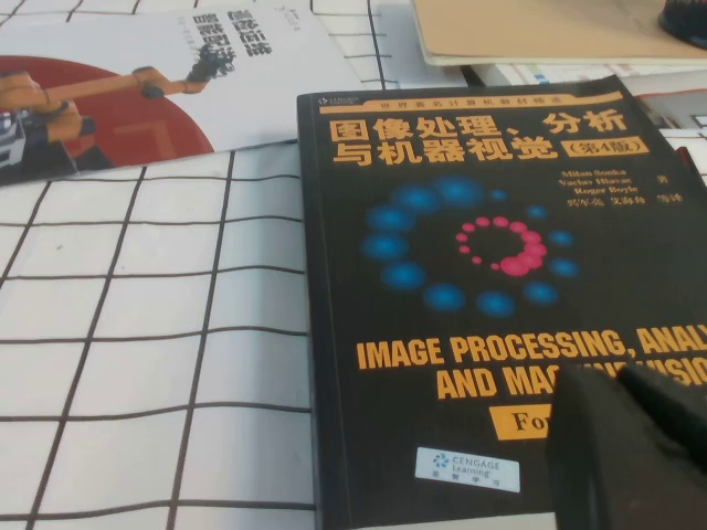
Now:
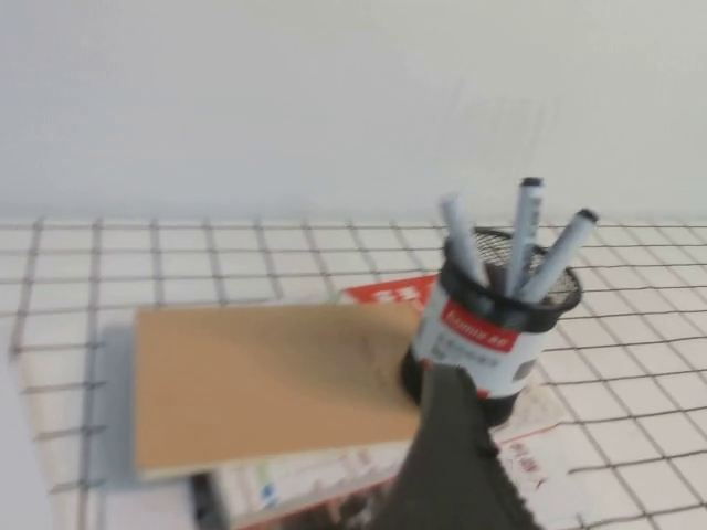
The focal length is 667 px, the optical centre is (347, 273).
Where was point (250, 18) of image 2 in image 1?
out of view
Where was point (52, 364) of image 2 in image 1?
[346, 21]
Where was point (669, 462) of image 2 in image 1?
out of view
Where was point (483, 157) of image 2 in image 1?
out of view
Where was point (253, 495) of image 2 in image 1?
[528, 77]
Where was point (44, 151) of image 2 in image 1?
out of view
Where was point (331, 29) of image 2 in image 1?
out of view
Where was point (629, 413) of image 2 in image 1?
out of view
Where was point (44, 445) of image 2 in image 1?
[350, 60]
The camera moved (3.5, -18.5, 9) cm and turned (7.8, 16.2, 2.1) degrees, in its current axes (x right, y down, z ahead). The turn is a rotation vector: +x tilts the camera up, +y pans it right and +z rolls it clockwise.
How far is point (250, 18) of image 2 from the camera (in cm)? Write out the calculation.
Same point in image 1: out of view, so can't triangulate
Depth ≈ 52.0 cm
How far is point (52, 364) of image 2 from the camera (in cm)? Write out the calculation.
Same point in image 1: (346, 21)
Lens distortion: small
Without the rotation = (346, 21) rotated by (-7.8, -16.2, -2.1) degrees = (148, 116)
Shift in y = 116 - 364 = -248 px
Pixels from centre = 116 - 273 = -157 px
Depth = (focal length · move down - pixels from centre · move ahead) / shift = (667 · (-18.5) - (-157) · 9) / (-248) = (-12339.5 - (-1413)) / (-248) = -10926.5 / (-248) = 44.1 cm
